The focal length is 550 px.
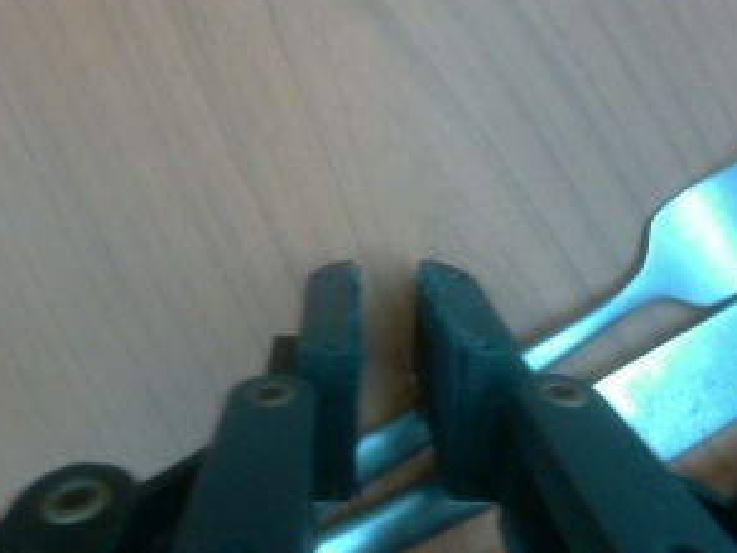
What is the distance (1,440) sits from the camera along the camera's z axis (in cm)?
11.3

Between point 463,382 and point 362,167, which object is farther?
point 362,167

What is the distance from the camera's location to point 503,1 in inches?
4.53

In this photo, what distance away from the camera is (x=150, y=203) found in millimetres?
113

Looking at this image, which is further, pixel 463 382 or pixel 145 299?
pixel 145 299

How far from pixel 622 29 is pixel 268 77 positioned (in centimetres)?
7.4

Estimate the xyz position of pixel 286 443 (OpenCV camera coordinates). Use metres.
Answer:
(-0.009, 0.019, 0.062)

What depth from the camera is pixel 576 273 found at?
0.116 m

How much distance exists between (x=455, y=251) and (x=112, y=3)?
0.090m

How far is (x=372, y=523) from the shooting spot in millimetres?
102

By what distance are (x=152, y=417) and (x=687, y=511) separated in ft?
0.319

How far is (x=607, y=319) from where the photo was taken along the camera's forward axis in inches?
4.51

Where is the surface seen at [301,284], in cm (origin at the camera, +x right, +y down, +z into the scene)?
(-1.4, 0.2, 11.4)

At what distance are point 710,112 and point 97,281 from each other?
13.3 cm

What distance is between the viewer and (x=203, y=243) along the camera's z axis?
0.373ft

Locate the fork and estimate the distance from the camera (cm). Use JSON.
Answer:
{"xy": [715, 233], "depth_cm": 11.5}

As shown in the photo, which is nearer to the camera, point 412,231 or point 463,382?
point 463,382

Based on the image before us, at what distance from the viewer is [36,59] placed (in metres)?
0.112
